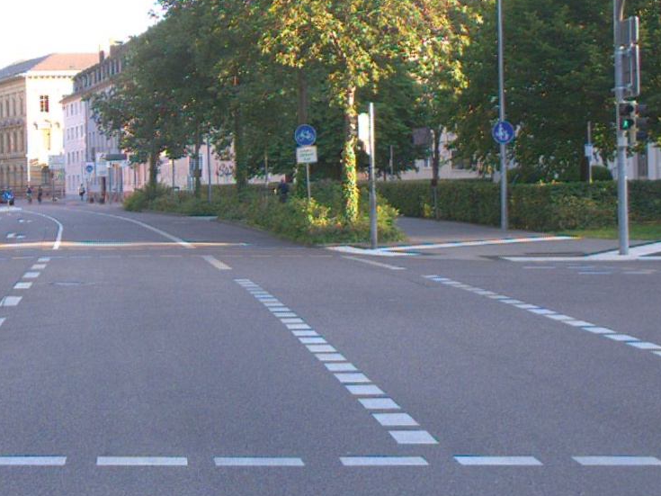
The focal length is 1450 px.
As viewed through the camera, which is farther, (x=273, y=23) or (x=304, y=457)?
(x=273, y=23)

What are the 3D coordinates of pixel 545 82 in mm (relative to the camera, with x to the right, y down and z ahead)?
(6129, -4535, 42272)

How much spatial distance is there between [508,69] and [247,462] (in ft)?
133

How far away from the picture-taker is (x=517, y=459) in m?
8.39

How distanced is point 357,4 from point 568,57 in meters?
7.59

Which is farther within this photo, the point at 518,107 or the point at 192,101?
the point at 192,101

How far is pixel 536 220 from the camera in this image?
40659 millimetres

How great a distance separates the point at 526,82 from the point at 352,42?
7.93 metres

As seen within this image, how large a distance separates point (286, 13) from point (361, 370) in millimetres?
24047

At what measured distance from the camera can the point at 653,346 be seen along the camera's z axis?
14261 mm

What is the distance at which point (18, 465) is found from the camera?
7998 mm

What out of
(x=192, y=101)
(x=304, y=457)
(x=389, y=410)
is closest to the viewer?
(x=304, y=457)

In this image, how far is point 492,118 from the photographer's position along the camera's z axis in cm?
4979

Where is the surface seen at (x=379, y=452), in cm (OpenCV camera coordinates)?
(28, 113, 859)

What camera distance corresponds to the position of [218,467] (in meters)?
8.08

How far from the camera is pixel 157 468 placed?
799cm

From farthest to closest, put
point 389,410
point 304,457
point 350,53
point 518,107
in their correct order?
1. point 518,107
2. point 350,53
3. point 389,410
4. point 304,457

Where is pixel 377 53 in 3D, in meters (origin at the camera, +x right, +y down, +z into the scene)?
(1.27, -5.05, 39.68)

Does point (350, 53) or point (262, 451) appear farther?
point (350, 53)

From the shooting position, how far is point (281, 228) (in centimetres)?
4433

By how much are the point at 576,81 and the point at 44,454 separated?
32363 millimetres

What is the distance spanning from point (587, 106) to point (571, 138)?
4.90 metres

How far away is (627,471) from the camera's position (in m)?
8.18
